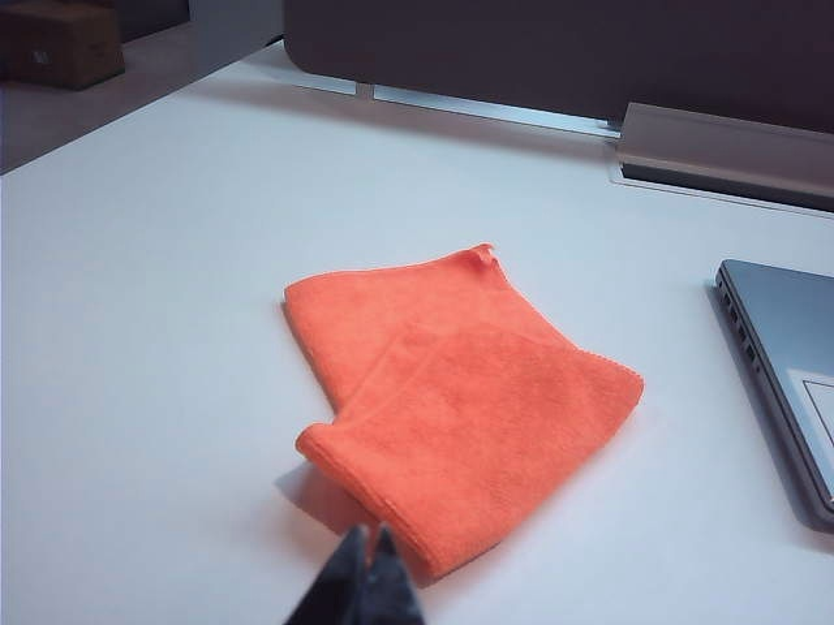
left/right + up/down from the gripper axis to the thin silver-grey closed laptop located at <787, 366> 21.4 cm to the right, 11.3 cm down.
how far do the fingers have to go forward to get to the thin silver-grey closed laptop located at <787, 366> Roughly 22.2 cm.
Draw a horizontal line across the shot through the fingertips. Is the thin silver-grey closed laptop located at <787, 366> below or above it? Above.
